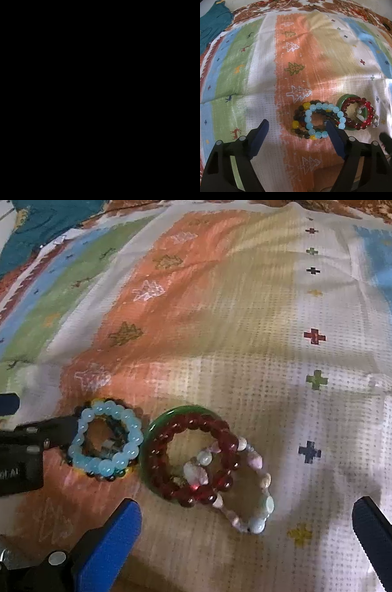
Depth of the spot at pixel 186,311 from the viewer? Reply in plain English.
26.6 cm.
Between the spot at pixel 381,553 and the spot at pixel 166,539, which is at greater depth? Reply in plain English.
The spot at pixel 166,539, I'd say.
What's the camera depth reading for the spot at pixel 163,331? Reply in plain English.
Its depth is about 25.8 cm.
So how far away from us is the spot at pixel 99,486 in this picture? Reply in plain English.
Looks like 19.2 cm.
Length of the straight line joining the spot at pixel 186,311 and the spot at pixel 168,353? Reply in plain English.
Straight line: 6.5 cm.
